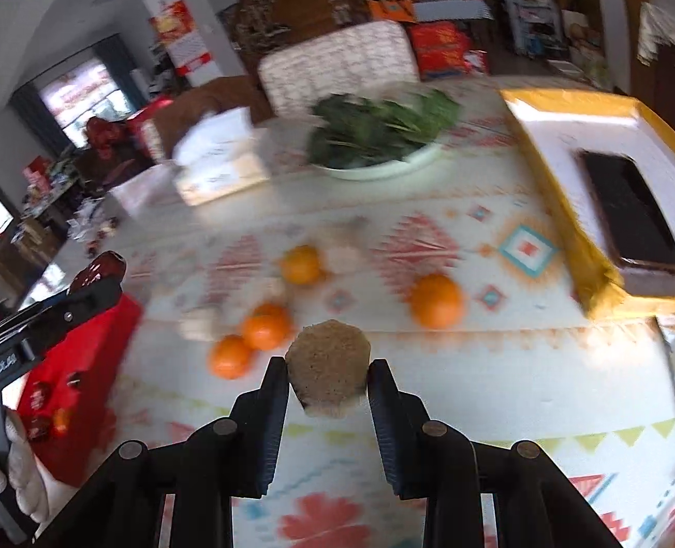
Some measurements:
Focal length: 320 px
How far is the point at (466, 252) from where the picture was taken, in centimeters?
I'd estimate 23.7 centimeters.
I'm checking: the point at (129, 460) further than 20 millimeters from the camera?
Yes
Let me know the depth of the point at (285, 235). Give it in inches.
It's roughly 12.9 inches from the lens.
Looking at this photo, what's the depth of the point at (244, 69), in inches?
Estimated at 93.2 inches.
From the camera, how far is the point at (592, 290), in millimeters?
I'd say 150 millimeters.
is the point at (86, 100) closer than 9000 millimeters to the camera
Yes
